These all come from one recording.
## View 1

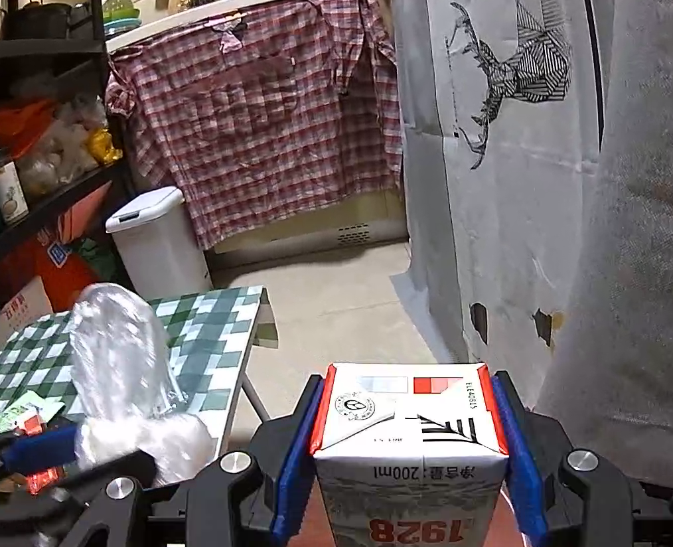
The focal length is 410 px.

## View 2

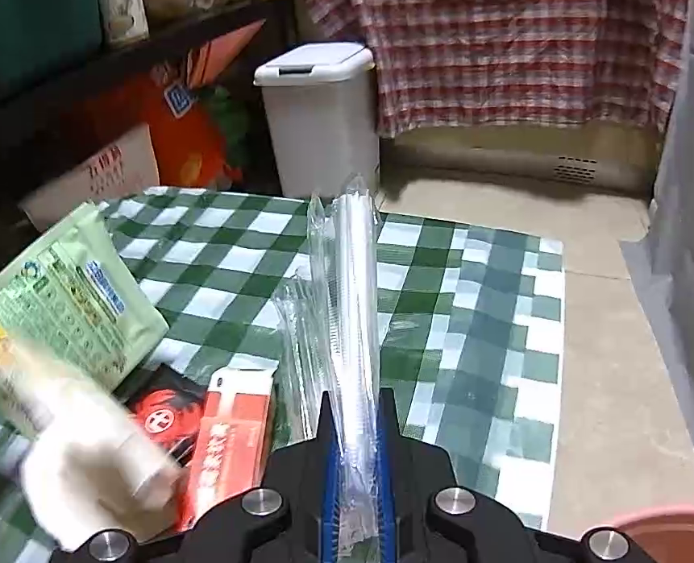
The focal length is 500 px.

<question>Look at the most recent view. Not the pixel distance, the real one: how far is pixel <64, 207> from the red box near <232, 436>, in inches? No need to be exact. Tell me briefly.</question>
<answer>Looks like 18 inches.</answer>
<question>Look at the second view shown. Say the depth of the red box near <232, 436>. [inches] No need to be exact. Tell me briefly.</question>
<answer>9 inches or so.</answer>
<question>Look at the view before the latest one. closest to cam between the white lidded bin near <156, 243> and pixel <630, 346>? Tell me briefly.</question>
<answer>That's pixel <630, 346>.</answer>
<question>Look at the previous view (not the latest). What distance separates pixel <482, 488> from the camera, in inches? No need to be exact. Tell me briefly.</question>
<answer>Approximately 3 inches.</answer>
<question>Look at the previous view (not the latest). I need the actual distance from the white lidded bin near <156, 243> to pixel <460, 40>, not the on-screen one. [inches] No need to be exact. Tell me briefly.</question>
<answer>approx 34 inches</answer>
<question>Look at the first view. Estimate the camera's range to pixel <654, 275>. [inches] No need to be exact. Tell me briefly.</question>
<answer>It's about 5 inches away.</answer>
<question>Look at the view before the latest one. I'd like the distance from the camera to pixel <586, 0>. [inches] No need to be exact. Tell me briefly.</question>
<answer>7 inches.</answer>
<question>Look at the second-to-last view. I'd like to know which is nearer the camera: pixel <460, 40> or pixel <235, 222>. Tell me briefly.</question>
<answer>I'd say pixel <460, 40>.</answer>
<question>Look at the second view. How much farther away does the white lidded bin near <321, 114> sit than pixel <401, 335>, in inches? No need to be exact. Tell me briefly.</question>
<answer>Looks like 21 inches.</answer>
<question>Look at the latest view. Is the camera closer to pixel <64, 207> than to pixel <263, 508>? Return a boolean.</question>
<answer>false</answer>
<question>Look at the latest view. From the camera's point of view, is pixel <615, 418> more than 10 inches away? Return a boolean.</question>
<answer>true</answer>
